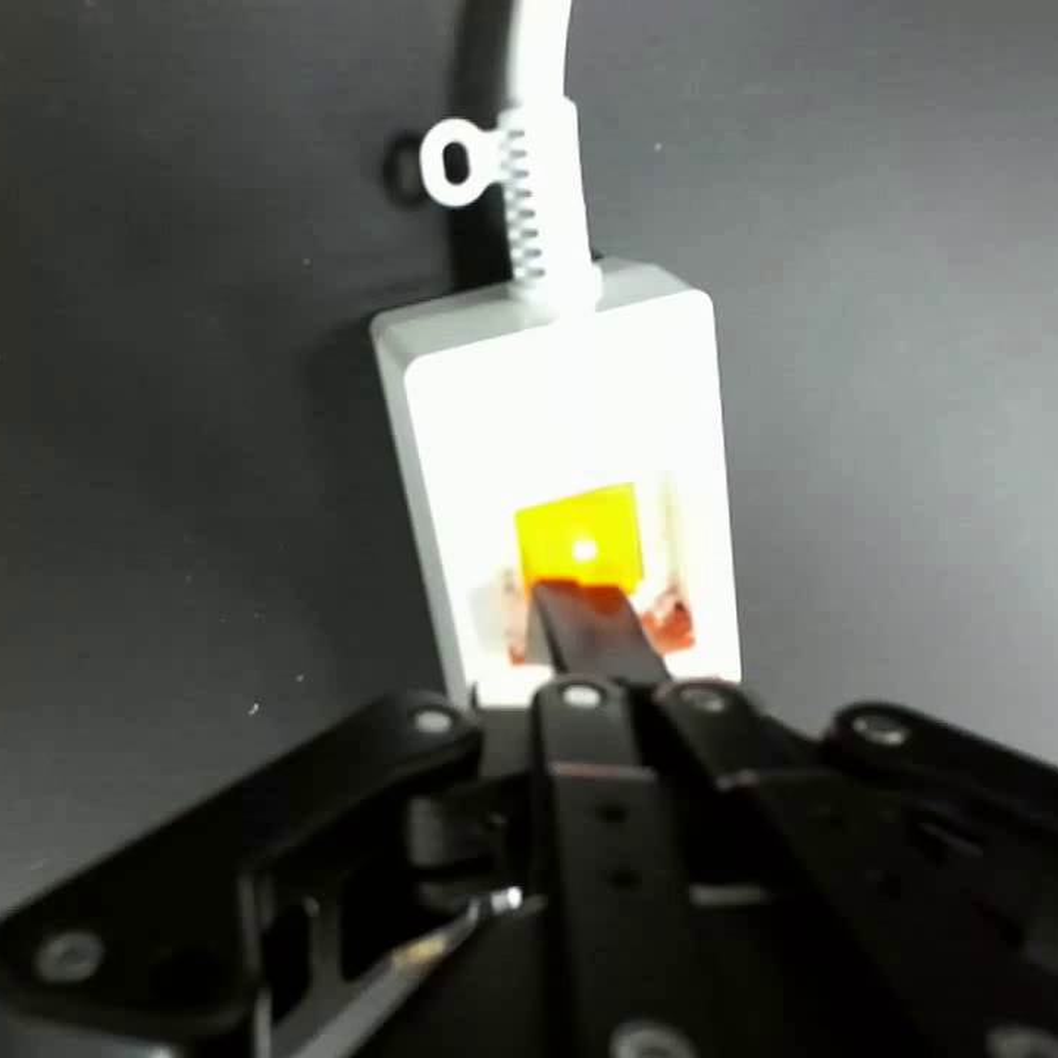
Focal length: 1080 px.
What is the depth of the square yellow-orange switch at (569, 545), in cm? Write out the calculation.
Actual size ~ 2.0 cm
Edges: (520, 552), (638, 537)
Apparent size = sqrt((638 - 520)**2 + (552 - 537)**2) = 119 px
Depth = focal length * actual size / apparent size = 1080 * 2.0 / 119 = 18.2 cm
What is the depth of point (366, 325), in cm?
19.5
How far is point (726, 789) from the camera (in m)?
0.11
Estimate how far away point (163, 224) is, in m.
0.18
